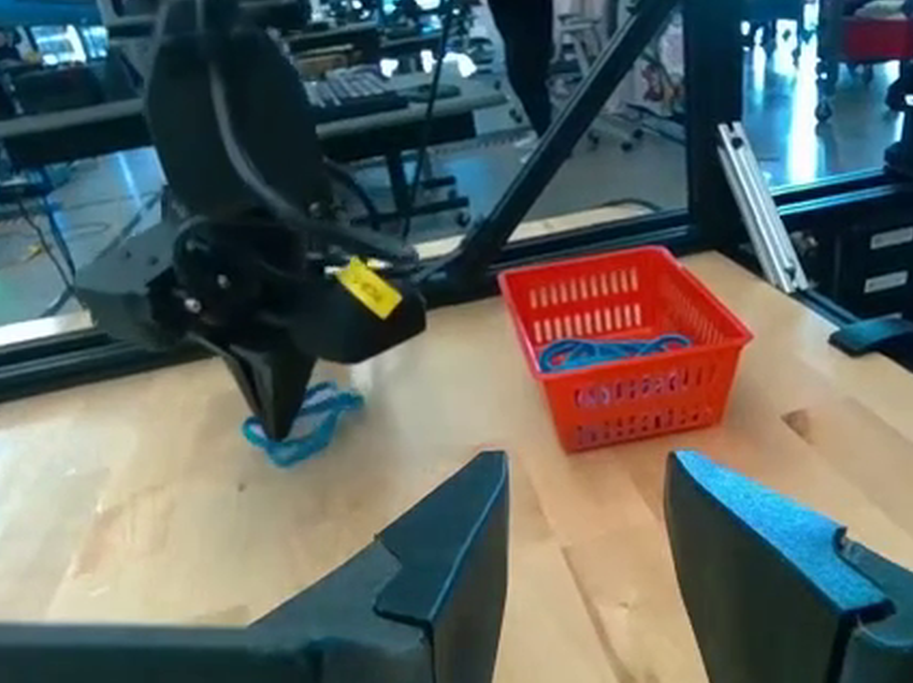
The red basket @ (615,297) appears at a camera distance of forty-eight centimetres.
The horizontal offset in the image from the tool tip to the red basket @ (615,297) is five centimetres to the right.
